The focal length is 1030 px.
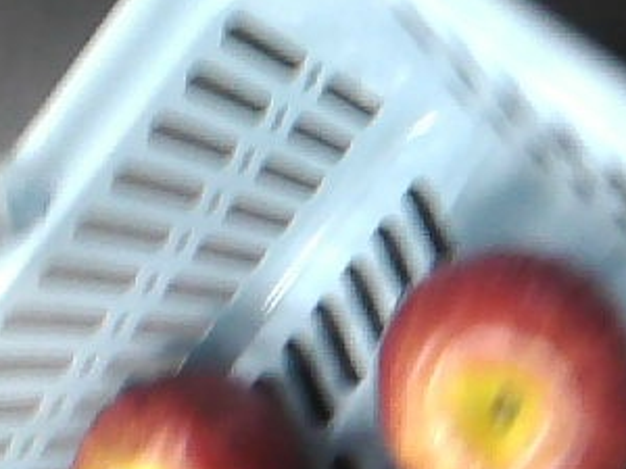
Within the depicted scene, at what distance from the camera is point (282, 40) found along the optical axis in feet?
0.887

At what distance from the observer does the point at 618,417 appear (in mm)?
290

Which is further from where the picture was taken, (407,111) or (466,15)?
(407,111)

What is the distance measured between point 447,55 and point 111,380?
0.514ft

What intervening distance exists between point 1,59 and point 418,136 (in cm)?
20.6

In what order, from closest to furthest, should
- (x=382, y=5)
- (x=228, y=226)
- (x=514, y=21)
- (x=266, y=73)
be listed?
(x=514, y=21) < (x=382, y=5) < (x=266, y=73) < (x=228, y=226)

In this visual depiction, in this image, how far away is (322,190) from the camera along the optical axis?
1.145 ft

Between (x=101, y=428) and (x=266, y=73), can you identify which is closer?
(x=266, y=73)

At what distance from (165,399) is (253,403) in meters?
0.030

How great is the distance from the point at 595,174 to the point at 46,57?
273mm

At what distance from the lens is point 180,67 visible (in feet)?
0.843

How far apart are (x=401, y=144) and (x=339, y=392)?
3.56 inches

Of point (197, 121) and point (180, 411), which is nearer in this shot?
point (197, 121)

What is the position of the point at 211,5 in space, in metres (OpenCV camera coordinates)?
(-0.025, -0.057, 0.252)

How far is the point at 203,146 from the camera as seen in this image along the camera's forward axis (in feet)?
0.923

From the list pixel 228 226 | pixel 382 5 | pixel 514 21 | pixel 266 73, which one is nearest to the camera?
pixel 514 21

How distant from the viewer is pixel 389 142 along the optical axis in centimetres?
35.5

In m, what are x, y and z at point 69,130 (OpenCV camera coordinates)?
(-0.060, -0.026, 0.256)

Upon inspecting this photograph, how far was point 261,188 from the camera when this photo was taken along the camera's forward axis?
319 millimetres

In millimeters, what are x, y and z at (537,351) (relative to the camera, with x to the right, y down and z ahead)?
(63, 32, 294)

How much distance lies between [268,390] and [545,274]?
11.8 cm

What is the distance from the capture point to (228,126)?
0.283 m

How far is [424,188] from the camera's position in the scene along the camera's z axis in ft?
1.213
